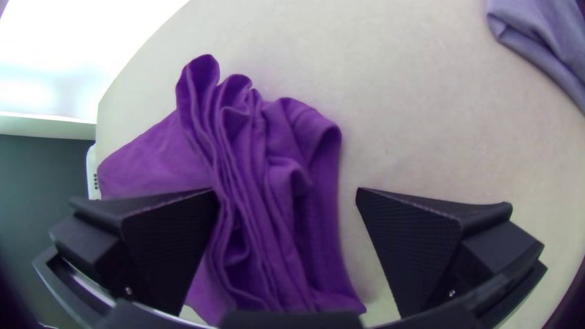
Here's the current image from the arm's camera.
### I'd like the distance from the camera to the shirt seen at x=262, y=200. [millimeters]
100 mm

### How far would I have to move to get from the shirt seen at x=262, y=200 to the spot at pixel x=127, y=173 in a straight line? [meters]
0.137 m

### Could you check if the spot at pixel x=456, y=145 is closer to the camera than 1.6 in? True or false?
false

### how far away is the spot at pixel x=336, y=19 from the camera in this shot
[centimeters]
12.1 cm

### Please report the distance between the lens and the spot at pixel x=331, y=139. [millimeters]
111 mm

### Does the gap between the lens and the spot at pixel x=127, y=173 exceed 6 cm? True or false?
true

